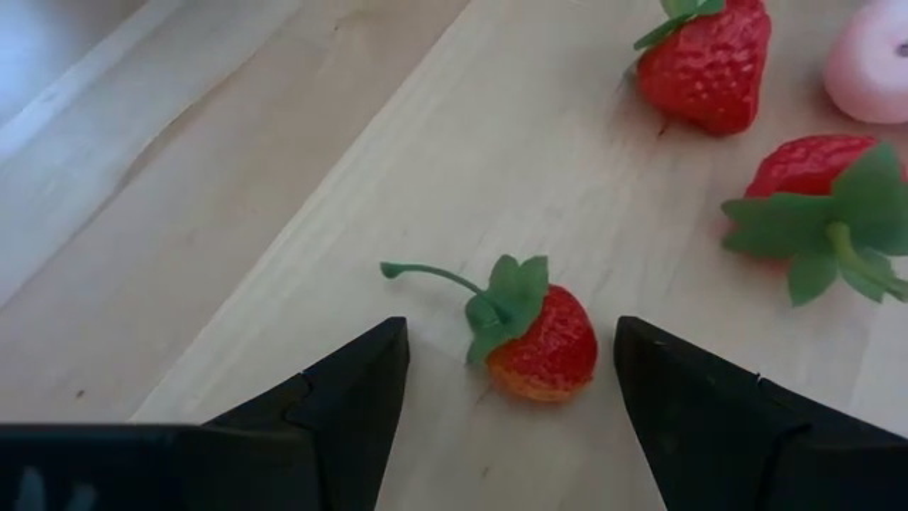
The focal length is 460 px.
- Which of the strawberry at (534, 335) or the pink ball does not have the other one to its right, from the camera's view?
= the pink ball
- Moving a pointer rightward across the image, is the pink ball reached after the strawberry at (534, 335)?
= yes
